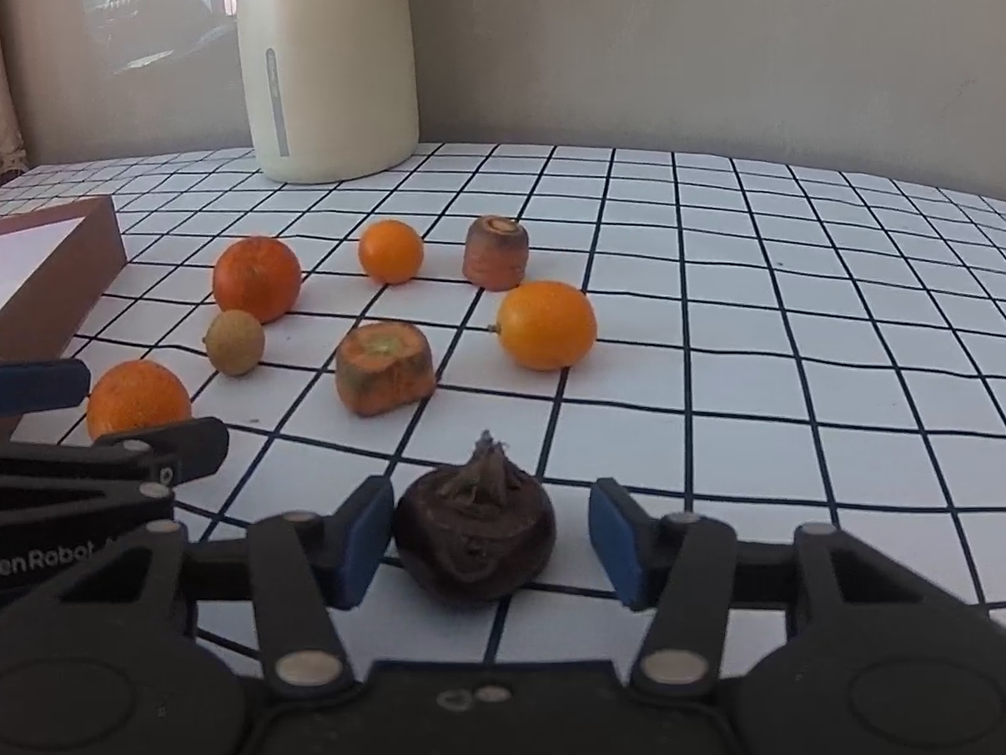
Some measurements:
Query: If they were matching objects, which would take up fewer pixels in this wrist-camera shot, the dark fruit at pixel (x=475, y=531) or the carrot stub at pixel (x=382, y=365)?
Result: the carrot stub
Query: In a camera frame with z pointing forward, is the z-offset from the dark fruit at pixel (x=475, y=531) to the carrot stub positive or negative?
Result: positive
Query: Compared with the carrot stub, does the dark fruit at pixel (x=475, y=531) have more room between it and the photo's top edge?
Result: yes
